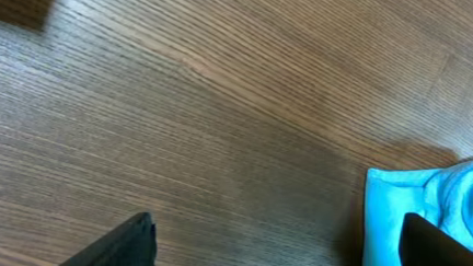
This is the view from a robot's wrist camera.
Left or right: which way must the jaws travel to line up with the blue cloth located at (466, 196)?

right

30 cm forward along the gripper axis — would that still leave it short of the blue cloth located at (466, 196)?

no

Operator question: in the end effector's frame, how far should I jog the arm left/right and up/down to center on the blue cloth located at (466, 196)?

right: 13.6 cm; down: 10.1 cm

